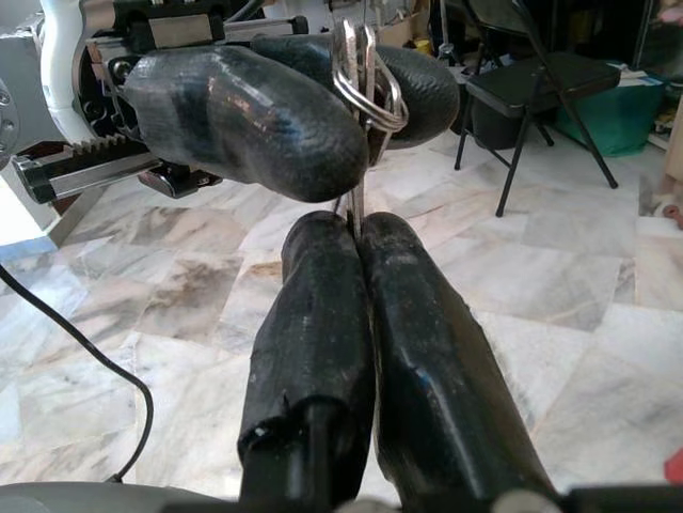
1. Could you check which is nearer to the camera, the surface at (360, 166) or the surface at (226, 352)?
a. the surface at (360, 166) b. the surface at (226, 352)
a. the surface at (360, 166)
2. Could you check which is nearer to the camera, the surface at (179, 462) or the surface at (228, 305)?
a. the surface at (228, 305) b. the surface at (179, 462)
b. the surface at (179, 462)
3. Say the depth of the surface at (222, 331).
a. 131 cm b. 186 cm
a. 131 cm
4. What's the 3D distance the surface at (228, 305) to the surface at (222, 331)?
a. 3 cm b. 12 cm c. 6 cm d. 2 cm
b. 12 cm
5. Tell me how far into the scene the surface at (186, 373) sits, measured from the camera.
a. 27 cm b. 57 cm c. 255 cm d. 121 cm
d. 121 cm
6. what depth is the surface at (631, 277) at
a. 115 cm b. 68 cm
a. 115 cm
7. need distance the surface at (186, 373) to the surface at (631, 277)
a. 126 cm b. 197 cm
a. 126 cm
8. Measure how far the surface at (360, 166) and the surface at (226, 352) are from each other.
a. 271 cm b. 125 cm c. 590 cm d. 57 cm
b. 125 cm
